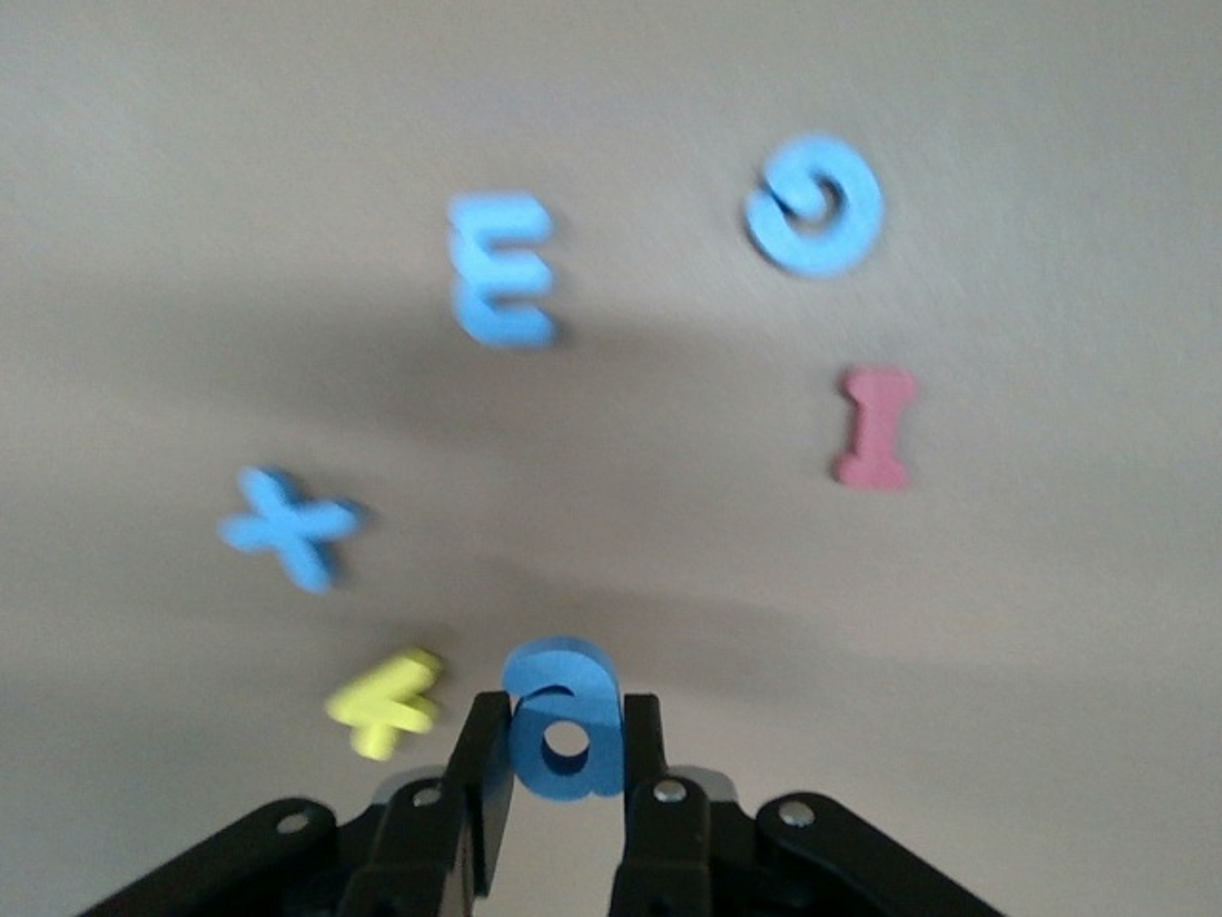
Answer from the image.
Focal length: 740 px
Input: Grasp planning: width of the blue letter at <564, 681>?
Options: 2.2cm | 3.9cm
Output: 2.2cm
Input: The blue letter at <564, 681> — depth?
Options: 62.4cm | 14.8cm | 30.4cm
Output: 14.8cm
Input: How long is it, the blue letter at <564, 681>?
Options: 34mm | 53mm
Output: 34mm
